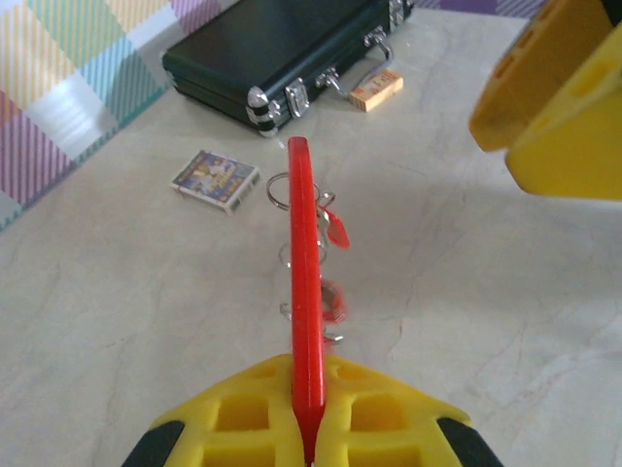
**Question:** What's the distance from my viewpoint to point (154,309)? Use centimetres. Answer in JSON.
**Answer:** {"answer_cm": 35.5}

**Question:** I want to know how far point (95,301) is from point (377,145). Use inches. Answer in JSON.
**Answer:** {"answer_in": 13.0}

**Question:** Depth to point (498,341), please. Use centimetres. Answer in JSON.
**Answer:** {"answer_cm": 27.3}

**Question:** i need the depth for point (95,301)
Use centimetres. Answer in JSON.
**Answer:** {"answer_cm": 37.5}

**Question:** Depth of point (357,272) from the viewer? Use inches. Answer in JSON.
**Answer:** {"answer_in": 13.0}

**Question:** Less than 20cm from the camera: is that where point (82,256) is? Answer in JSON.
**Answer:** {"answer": false}

